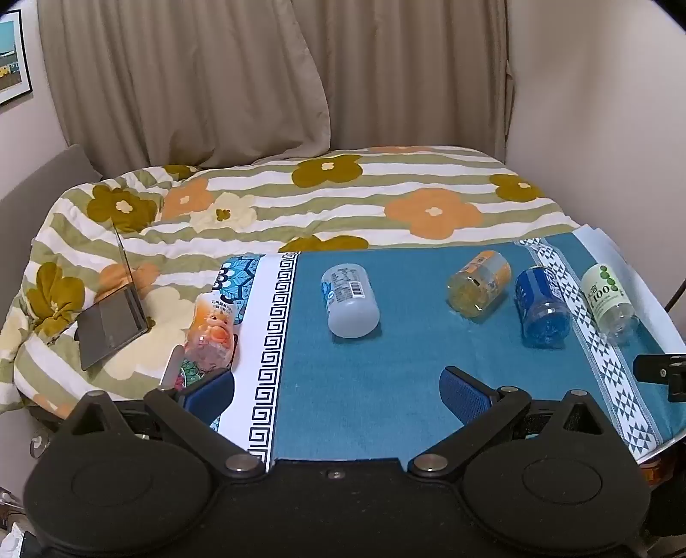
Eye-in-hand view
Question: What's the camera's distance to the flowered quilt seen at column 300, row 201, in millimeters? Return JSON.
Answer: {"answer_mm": 1010}

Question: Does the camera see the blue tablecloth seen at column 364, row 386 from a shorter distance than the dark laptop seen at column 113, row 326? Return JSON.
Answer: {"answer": true}

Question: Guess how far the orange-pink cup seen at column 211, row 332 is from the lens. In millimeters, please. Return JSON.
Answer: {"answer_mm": 334}

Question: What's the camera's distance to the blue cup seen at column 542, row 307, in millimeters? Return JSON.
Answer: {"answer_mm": 310}

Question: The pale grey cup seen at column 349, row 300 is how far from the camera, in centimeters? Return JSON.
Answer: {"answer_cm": 34.6}

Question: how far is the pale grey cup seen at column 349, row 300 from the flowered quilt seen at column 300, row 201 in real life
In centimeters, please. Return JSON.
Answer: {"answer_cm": 74.7}

